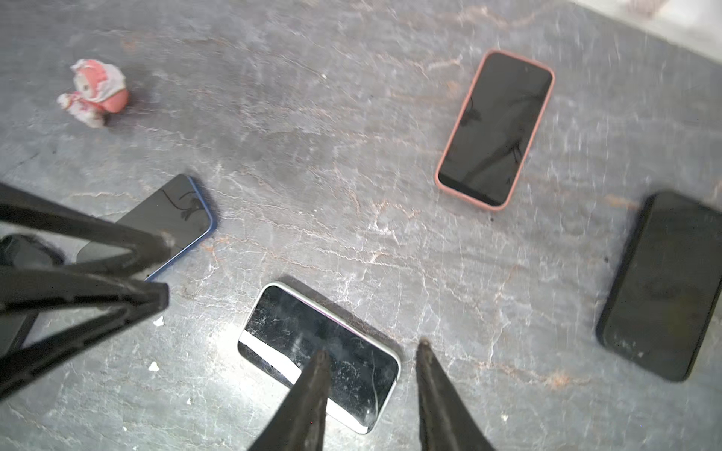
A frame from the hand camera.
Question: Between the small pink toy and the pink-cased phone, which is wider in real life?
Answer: The pink-cased phone.

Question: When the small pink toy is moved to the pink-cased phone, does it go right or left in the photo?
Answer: Right.

